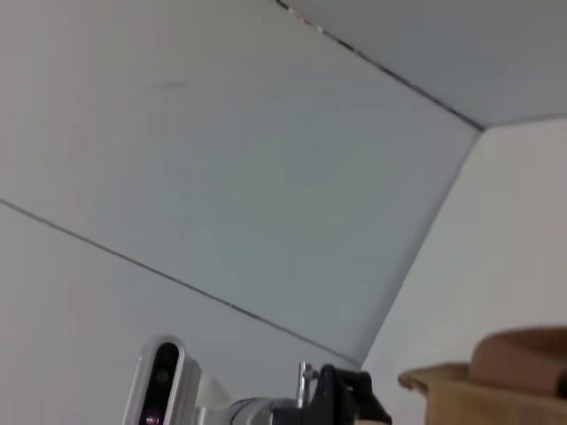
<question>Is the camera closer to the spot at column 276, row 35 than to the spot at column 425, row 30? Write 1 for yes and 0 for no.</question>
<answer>0</answer>
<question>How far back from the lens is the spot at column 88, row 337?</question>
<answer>72.3 cm</answer>
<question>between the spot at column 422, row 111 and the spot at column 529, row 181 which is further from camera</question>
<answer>the spot at column 422, row 111</answer>
